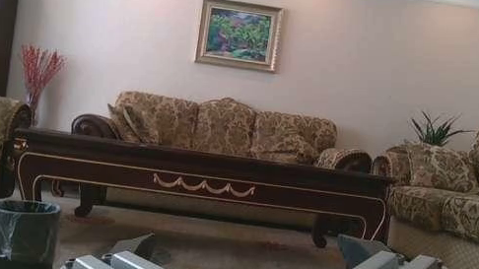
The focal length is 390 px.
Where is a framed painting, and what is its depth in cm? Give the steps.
Pixel: (239, 33)
Endpoints: (200, 29), (278, 40)
Size in pixels = sqrt((278 - 200)^2 + (40 - 29)^2) = 79 px
Real size ≈ 77.2 cm
Depth = focal length * real size / size in pixels = 390 * 77.2 / 79 = 381.1 cm
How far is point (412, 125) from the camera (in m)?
3.816
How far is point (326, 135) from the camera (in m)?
3.488
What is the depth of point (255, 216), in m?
2.873
